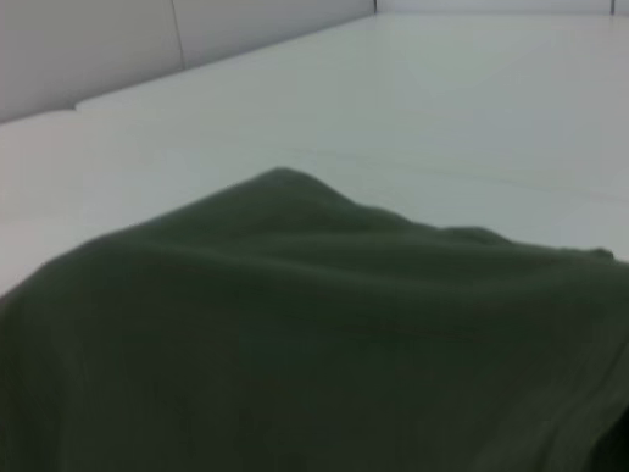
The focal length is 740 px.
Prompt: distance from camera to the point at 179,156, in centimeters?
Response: 63.1

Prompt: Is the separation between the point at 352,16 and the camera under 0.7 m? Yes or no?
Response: no

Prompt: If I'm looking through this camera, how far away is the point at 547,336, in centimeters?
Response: 23.6

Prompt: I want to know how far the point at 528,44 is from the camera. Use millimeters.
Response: 872

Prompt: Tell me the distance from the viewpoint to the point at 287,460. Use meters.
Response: 0.228

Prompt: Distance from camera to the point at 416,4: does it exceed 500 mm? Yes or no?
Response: yes

